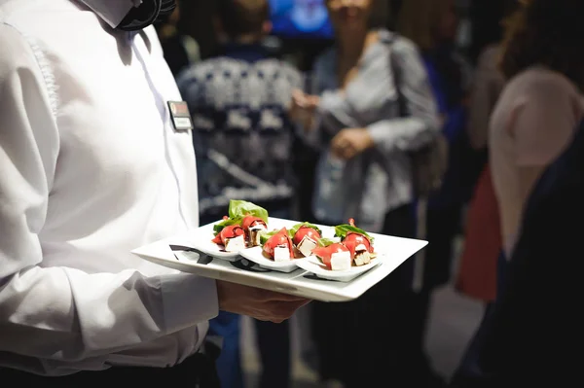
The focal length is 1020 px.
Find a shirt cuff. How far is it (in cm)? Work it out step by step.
Position in the image: (188, 300)
Opposite edges: (164, 311), (216, 288)
Apparent span = √((216 - 164)² + (311 - 288)²) = 57 px
True span ≈ 6.9 cm
Distance = focal length × true span / apparent span = 1020 × 6.9 / 57 = 123.5 cm
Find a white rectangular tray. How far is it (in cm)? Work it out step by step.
Position in the image: (278, 279)
Opposite edges: (135, 253), (419, 250)
Apparent span = √((419 - 135)² + (253 - 250)²) = 284 px
True span ≈ 32.7 cm
Distance = focal length × true span / apparent span = 1020 × 32.7 / 284 = 117.4 cm
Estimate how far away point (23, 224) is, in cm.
115.1
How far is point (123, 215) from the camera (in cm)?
125.9
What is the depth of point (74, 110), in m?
1.201
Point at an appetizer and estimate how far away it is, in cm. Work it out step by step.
Position in the image: (244, 222)
Opposite edges: (213, 241), (266, 210)
Apparent span = √((266 - 213)² + (241 - 210)²) = 61 px
True span ≈ 7.7 cm
Distance = focal length × true span / apparent span = 1020 × 7.7 / 61 = 128.8 cm
